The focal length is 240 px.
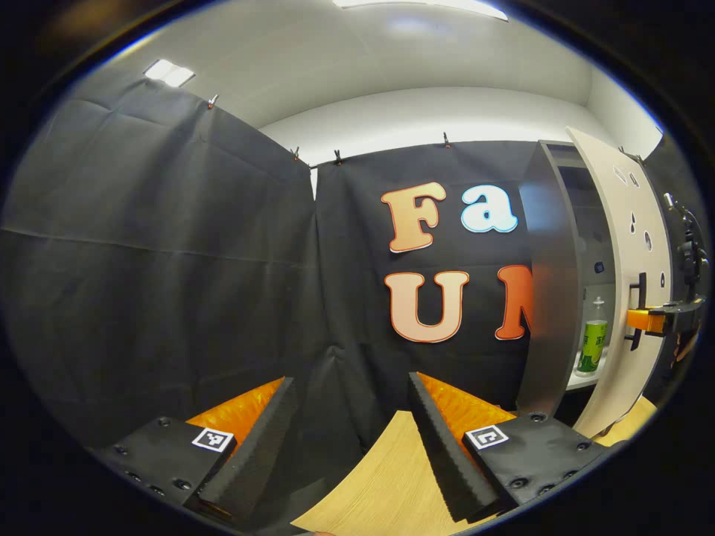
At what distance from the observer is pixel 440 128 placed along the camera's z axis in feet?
4.35

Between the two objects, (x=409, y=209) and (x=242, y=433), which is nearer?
(x=242, y=433)

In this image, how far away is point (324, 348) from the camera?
0.94 m

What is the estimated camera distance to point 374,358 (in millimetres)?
985

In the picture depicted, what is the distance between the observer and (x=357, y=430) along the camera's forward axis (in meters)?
0.93

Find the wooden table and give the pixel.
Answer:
[380,484]

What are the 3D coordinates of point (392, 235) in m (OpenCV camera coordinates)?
(0.149, -0.155, 0.986)

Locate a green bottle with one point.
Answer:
[593, 344]

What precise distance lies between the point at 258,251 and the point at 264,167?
14.45 inches

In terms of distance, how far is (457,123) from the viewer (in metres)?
1.30

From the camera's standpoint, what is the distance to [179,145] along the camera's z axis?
42.3 cm

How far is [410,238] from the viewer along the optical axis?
0.95 meters

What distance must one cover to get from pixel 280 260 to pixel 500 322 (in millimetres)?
849

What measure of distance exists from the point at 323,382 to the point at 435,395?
89.8 cm

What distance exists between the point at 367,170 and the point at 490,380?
3.918ft

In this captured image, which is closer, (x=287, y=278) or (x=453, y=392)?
(x=453, y=392)

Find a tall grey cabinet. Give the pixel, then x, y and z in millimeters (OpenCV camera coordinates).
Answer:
(548,298), at (504, 87, 475)

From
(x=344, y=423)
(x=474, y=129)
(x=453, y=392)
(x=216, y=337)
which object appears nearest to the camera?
(x=453, y=392)

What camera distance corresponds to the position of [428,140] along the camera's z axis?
995 mm

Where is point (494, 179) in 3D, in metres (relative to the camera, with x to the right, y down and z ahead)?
(0.594, -0.436, 0.840)
